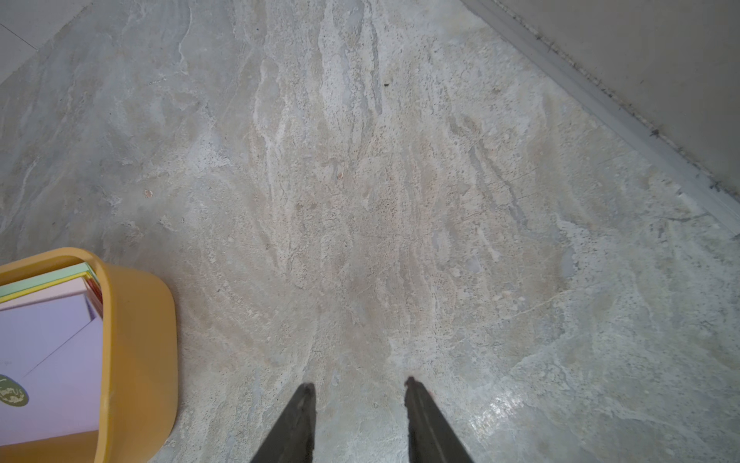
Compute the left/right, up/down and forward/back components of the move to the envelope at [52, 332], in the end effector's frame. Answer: 214 mm to the left, then 42 mm down, then 71 mm forward.
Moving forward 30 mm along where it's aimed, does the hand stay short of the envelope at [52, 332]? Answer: Yes.
